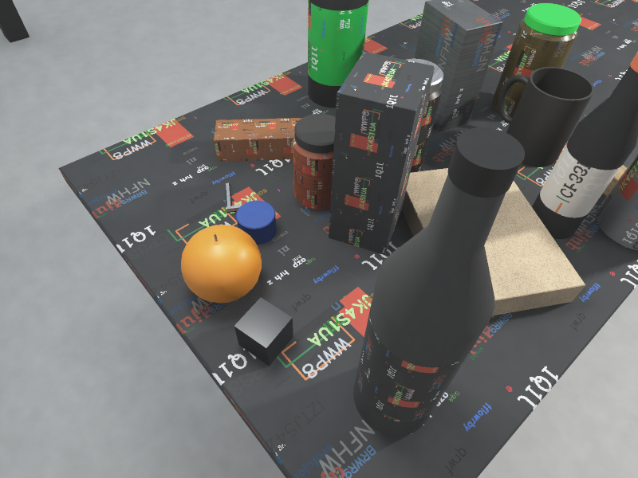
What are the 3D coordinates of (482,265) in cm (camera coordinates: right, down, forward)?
(9.2, 1.5, 25.2)

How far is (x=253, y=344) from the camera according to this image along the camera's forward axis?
1.430 feet

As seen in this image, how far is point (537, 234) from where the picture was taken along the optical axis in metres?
0.52

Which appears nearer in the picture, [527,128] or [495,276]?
[495,276]

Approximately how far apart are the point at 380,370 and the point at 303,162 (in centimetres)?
28.0

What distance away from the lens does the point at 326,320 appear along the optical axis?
1.591 ft

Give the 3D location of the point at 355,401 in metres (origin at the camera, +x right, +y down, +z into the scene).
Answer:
(0.034, 0.154, 0.426)

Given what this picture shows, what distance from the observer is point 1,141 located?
1.75m

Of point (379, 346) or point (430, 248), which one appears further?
point (379, 346)

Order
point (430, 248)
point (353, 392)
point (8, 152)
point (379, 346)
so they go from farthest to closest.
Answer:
point (8, 152) → point (353, 392) → point (379, 346) → point (430, 248)

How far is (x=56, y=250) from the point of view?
55.58 inches

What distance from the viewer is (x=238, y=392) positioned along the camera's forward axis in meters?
0.43

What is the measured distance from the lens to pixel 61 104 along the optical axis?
6.260ft

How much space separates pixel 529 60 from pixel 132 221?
1.948 feet

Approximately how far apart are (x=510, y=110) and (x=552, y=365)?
424 millimetres

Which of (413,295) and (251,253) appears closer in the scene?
(413,295)

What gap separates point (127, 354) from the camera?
1194 mm

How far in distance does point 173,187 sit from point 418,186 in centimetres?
32.6

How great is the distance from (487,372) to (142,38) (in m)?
2.42

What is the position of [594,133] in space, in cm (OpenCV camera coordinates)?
(28.3, -10.9, 46.2)

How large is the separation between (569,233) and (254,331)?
40.6 centimetres

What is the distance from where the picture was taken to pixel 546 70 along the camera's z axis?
2.034ft

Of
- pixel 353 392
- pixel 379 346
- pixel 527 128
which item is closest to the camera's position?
pixel 379 346
